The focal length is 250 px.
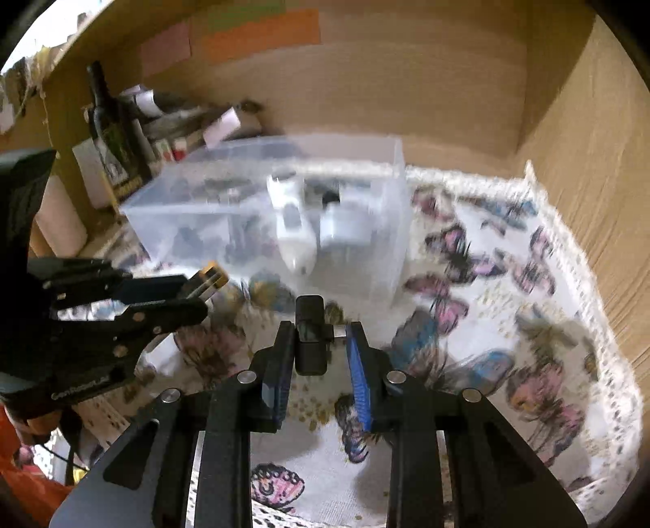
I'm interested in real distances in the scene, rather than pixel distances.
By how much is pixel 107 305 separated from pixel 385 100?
0.449m

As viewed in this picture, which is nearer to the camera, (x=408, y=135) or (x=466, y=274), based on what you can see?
(x=466, y=274)

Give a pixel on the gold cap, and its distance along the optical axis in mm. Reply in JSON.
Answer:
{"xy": [211, 278], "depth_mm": 155}

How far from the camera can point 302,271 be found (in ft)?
0.596

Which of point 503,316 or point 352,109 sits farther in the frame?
point 352,109

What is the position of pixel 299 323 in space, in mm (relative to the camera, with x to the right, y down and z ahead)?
(-10, 29, 129)

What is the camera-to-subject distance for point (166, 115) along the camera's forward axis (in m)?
0.291

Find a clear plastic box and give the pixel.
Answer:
(377,162)

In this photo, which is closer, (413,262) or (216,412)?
(216,412)

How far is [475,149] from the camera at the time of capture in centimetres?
30.7

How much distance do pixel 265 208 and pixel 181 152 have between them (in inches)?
11.68

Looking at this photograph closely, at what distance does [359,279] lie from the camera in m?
0.169

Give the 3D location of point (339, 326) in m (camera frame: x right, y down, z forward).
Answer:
(0.011, 0.031, 0.135)

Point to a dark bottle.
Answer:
(108, 121)

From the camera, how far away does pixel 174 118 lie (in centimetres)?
28.2

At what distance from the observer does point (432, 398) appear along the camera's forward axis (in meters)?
0.069

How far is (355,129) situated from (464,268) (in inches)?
10.98

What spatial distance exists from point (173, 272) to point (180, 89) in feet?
1.275

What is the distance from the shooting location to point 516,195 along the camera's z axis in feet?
0.817

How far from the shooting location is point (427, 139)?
32.7 centimetres

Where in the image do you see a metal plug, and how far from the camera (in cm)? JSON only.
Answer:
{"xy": [310, 341], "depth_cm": 12.3}
